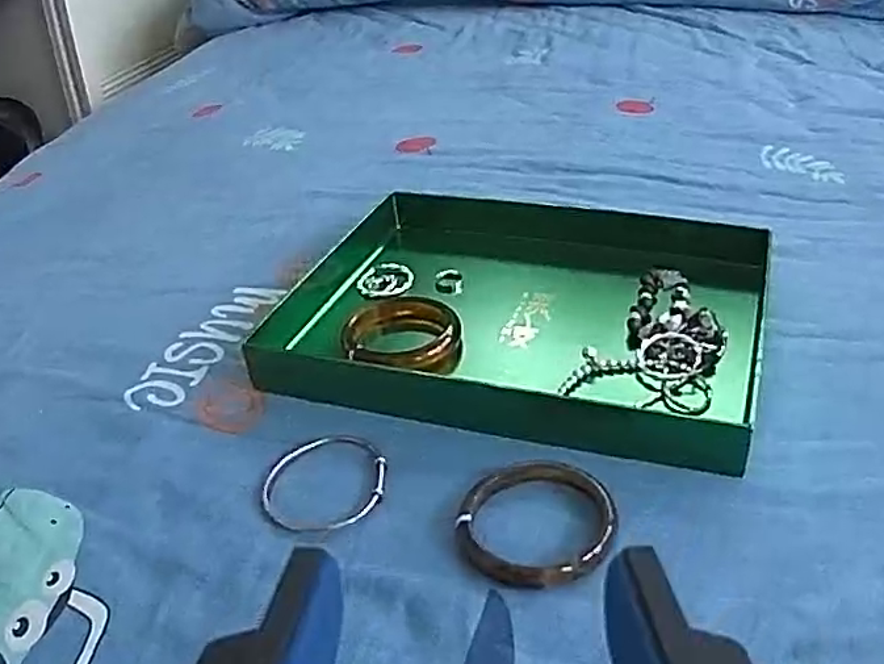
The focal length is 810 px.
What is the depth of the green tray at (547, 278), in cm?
53.1
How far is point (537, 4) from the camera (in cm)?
135.3
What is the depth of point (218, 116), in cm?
99.5
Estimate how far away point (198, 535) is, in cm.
40.7
